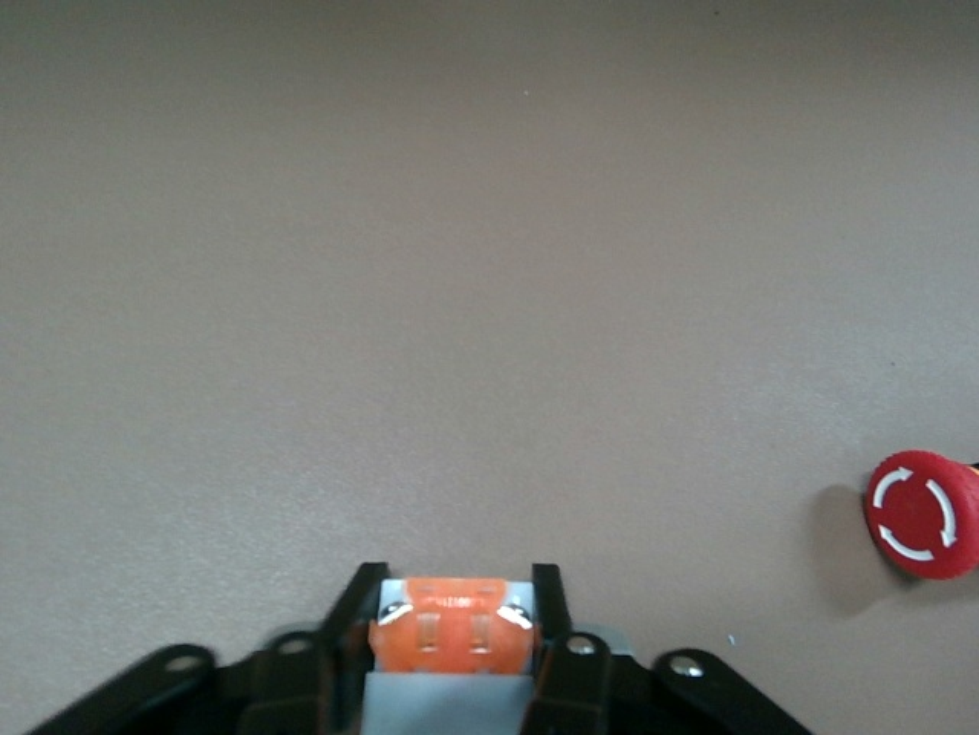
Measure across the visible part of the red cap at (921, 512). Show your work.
Actual span ≈ 3.8 cm
Endpoints: (921, 450), (921, 576)
Apparent span = 576 − 450 = 126 px
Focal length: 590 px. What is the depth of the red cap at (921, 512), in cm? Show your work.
Depth = focal length × actual span ÷ apparent span = 590 × 3.8 ÷ 126 = 17.8 cm
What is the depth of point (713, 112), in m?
0.275
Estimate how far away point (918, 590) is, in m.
0.194
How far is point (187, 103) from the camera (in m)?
0.218
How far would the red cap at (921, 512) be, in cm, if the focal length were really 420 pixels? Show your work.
Depth = focal length × actual span ÷ apparent span = 420 × 3.8 ÷ 126 = 12.7 cm
